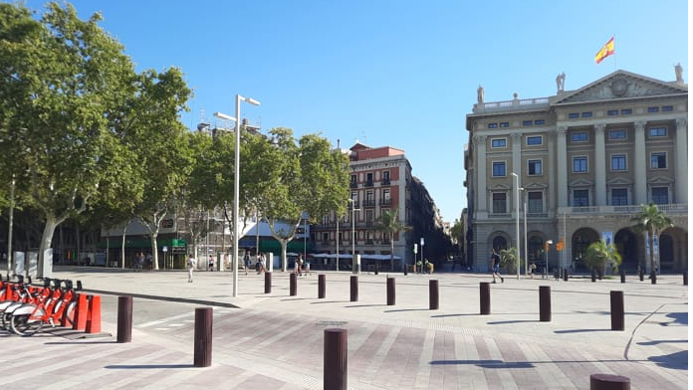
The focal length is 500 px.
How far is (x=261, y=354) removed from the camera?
8938 millimetres

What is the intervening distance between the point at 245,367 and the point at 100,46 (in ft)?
75.9

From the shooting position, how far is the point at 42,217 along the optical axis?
48011 mm

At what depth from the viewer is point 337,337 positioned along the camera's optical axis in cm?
590

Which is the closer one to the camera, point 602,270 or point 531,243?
point 602,270

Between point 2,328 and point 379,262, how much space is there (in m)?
57.7

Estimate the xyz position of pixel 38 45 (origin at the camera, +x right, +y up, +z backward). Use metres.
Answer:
(-14.18, 6.89, -23.08)

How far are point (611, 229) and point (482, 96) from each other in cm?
2263

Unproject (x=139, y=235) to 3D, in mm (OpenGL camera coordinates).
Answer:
(-26404, -5158, -63955)

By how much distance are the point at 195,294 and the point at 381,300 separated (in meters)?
6.90

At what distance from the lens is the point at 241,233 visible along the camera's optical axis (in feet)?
155

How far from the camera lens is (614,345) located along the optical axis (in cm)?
977

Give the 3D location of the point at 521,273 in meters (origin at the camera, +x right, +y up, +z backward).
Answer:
(17.55, -7.86, -50.78)

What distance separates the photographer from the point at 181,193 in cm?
4642

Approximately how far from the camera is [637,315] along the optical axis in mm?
14374

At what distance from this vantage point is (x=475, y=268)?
198 ft

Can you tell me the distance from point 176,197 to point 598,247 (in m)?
36.4

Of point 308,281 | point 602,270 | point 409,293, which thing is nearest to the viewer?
point 409,293

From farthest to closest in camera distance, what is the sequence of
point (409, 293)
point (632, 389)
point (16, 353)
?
point (409, 293) → point (16, 353) → point (632, 389)

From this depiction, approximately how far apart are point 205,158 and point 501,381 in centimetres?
4041

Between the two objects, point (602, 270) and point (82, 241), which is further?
point (82, 241)

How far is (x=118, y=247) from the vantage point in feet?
217

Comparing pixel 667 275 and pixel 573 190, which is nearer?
pixel 667 275
